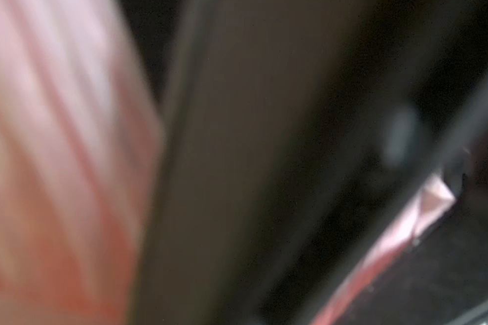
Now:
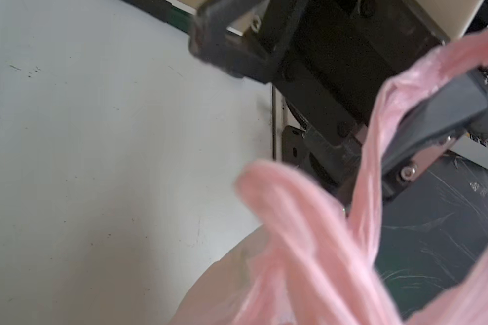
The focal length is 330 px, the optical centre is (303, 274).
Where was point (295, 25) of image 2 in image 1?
moved
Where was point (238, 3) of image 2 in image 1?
moved
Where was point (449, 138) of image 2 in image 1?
moved
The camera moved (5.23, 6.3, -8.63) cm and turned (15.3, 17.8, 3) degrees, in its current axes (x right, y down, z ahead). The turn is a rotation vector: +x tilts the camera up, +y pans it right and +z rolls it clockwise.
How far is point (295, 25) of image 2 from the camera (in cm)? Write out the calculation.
Match in image 1: it moved, so can't triangulate
Depth ≈ 14.0 cm
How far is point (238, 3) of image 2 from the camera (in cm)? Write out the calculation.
Match in image 1: it moved, so can't triangulate
Depth ≈ 10.5 cm
